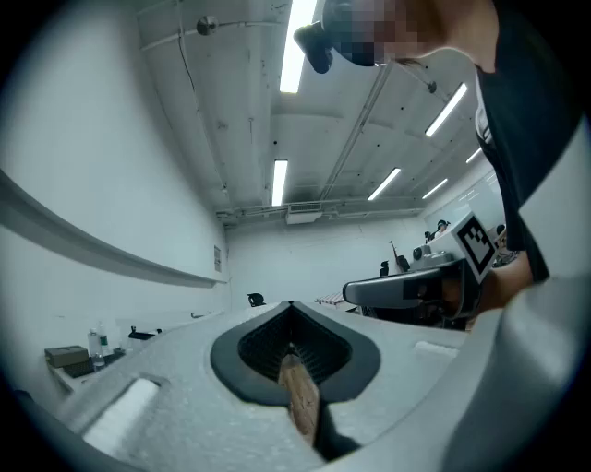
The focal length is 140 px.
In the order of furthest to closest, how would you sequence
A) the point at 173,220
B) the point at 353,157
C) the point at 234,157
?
1. the point at 353,157
2. the point at 234,157
3. the point at 173,220

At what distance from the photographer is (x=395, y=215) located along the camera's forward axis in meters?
5.038

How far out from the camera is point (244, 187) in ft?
9.805

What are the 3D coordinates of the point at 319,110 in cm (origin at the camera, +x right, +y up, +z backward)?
(44.6, 200.6, -181.4)

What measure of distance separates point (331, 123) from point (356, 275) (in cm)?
389.9

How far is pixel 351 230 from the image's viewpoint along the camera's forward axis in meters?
4.448

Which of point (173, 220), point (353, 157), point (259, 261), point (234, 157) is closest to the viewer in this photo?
point (173, 220)

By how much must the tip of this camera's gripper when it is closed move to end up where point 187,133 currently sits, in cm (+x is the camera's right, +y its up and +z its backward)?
(-142.7, 140.8, -126.6)

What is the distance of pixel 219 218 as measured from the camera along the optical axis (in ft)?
11.056

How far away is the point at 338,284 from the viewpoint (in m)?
3.703

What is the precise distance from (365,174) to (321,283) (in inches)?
135.06

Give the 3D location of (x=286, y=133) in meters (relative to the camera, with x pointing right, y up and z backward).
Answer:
(-0.102, 1.732, -2.115)

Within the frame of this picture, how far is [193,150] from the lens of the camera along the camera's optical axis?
65.09 inches

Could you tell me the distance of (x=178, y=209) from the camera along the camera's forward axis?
1.552 meters

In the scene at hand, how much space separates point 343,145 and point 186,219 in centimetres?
321.0

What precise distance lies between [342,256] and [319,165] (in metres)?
2.665

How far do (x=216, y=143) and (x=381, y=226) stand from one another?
5508mm

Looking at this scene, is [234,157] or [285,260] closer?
[234,157]

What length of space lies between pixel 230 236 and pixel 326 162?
323.1cm

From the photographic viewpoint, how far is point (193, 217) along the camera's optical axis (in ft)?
6.550

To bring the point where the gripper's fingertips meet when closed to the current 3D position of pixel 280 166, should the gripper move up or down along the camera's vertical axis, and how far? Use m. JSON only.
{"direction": "up", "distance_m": 1.090}

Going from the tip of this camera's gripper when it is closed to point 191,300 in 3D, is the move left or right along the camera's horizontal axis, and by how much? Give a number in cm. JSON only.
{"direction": "left", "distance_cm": 152.3}

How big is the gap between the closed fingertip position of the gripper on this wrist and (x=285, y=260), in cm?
376.8

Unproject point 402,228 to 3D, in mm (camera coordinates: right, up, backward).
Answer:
(4454, 184, -4814)

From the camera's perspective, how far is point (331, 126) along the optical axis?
2.133m

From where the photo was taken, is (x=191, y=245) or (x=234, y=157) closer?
(x=191, y=245)

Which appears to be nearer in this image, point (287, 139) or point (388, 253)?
point (287, 139)
